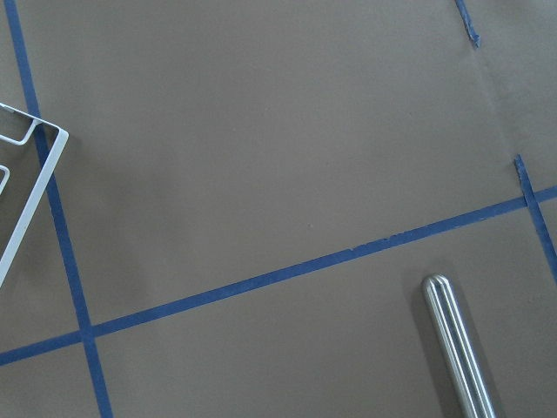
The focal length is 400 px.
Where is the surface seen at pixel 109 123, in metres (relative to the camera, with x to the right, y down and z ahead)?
(-0.151, -0.079, 0.361)

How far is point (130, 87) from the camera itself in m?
0.36

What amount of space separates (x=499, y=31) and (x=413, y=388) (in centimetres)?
33.2

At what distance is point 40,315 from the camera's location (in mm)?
341

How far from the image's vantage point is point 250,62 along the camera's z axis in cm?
36.9

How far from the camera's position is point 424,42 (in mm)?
374

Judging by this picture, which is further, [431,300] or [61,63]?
[61,63]

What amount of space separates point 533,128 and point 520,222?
0.09 meters

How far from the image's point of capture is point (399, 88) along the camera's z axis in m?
0.37

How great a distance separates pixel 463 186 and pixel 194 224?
23.9 cm

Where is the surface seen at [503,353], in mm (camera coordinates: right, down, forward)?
(191, 121, 343)

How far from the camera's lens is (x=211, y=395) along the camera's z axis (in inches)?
13.22

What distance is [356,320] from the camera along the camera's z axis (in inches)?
13.56

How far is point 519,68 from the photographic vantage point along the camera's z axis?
0.37m

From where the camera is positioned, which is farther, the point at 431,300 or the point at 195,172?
the point at 195,172

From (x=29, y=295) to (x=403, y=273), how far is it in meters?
0.32

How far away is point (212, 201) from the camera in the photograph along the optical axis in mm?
354

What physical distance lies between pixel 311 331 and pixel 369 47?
26.0 cm

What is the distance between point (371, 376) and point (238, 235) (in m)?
0.16

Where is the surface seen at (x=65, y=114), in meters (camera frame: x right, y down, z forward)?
(-0.191, -0.087, 0.362)
